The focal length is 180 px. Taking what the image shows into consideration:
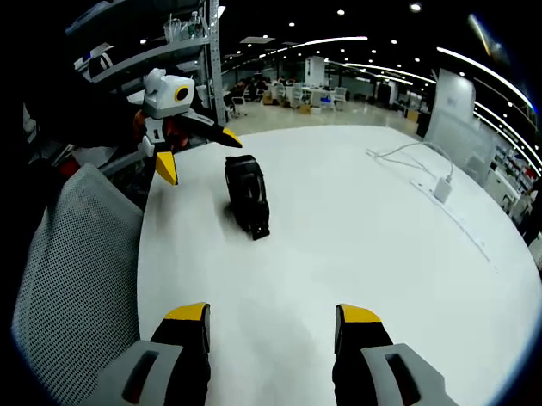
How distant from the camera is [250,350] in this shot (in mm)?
121

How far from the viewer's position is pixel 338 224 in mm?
234

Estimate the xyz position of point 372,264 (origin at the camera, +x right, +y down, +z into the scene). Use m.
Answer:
(0.121, 0.071, 0.182)

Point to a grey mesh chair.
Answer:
[74, 281]

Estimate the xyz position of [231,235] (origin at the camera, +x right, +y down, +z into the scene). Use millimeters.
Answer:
(-52, 42, 235)

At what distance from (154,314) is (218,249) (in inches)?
4.53

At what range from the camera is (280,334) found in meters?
0.133

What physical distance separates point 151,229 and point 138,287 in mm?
111

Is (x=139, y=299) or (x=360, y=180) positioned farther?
(x=360, y=180)

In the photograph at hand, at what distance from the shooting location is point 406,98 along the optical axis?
355.0cm

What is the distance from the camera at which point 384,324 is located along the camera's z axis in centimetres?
12.5

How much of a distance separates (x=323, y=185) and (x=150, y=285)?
0.992 feet

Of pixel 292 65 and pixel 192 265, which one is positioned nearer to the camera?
pixel 192 265

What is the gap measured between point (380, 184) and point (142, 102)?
442 millimetres

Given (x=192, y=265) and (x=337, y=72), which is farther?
(x=337, y=72)

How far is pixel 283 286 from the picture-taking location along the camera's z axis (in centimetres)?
17.2

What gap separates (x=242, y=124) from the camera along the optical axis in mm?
3123

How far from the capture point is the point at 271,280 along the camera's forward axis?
0.582 feet
